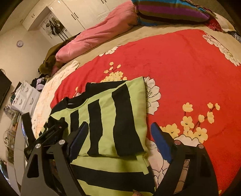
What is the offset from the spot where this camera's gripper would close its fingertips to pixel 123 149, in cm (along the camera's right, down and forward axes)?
(0.5, 5.4, 1.8)

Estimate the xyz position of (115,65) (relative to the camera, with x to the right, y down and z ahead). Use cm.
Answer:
(-1.6, -12.0, 31.6)

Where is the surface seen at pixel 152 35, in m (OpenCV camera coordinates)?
(0.167, -0.325, 0.370)

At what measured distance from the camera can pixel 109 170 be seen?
0.13 metres

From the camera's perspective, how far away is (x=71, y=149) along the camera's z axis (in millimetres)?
64

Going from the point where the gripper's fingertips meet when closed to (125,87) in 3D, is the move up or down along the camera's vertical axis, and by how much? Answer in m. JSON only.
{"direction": "up", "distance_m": 0.064}

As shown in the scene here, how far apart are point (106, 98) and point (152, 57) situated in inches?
7.48

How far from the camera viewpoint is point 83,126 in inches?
3.93

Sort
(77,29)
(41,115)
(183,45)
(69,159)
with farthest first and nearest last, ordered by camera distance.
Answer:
(77,29) > (41,115) > (183,45) > (69,159)

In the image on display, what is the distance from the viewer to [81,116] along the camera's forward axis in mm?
255

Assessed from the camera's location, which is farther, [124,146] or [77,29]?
[77,29]

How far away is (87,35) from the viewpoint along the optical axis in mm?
577

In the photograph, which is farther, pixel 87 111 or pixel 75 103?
pixel 75 103

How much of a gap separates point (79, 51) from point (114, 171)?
0.80 metres

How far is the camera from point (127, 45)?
0.35 m

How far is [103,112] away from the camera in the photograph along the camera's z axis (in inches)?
8.82

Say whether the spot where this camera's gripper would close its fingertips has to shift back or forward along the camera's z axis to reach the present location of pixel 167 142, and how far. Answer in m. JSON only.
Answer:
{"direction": "back", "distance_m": 0.059}

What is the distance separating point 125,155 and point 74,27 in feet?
8.93

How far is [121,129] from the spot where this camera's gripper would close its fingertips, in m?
0.05

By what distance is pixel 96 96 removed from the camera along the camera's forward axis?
10.27 inches

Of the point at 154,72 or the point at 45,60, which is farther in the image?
the point at 45,60

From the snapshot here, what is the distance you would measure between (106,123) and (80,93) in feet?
0.59

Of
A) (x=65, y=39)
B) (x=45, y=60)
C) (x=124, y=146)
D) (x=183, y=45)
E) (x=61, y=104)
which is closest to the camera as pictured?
(x=124, y=146)

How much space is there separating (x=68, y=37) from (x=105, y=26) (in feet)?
8.89

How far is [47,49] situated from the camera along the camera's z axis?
1.96m

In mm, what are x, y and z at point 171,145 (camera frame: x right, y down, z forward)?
(47, 42, 66)

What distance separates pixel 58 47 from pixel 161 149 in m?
1.18
